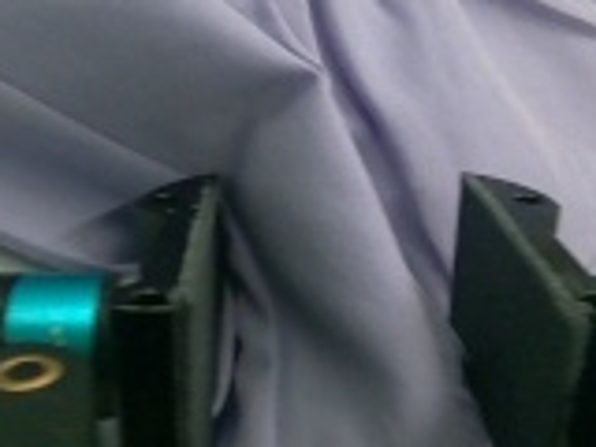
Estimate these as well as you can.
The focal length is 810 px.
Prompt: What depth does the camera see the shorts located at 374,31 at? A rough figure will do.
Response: Roughly 0.13m.

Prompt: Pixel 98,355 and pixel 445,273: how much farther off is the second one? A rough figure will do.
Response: Roughly 0.04m.

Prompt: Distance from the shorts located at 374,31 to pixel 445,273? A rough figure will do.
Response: Roughly 0.04m.

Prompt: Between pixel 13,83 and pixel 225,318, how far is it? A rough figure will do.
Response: Roughly 0.04m.

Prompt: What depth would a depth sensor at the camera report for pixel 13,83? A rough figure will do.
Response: Roughly 0.09m.

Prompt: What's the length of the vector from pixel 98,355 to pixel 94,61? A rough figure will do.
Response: Roughly 0.03m.

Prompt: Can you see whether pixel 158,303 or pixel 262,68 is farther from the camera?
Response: Pixel 262,68.

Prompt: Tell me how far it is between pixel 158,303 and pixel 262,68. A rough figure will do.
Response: Roughly 0.03m.

